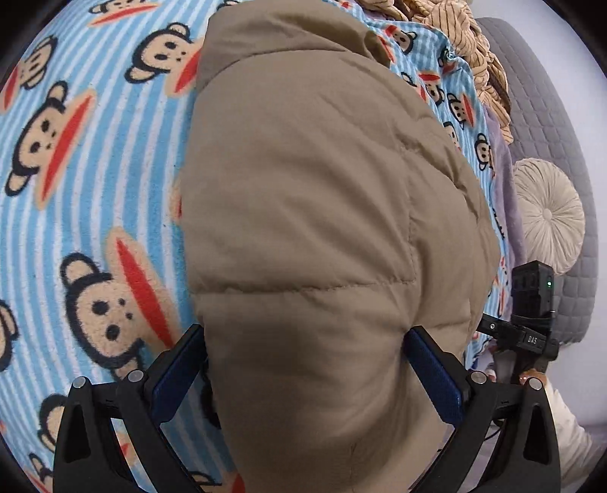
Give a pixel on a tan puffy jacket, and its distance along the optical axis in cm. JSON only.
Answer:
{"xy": [323, 227], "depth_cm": 8.0}

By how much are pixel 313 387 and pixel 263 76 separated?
130 millimetres

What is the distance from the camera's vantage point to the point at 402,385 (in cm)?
10.3

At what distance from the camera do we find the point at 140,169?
0.089 m

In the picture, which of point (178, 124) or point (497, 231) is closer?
point (178, 124)

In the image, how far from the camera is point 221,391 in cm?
9.2

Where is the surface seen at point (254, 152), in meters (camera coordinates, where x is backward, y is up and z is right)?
(-0.079, 0.040, -0.019)

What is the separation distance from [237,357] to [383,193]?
0.087 meters

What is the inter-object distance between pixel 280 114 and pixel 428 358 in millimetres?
114

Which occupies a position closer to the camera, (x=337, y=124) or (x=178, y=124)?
(x=337, y=124)

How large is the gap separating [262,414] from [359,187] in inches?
3.93

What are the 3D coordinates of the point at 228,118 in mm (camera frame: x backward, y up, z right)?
(-82, 60, -33)

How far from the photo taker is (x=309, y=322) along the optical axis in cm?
7.8

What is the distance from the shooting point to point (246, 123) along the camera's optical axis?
0.260ft

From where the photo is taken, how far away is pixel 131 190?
87 millimetres

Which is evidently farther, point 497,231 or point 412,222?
point 497,231

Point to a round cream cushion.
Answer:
[549, 216]

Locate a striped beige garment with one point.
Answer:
(466, 34)

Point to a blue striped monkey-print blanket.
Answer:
[76, 170]

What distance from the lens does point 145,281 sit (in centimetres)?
9.8

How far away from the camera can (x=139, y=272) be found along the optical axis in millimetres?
95
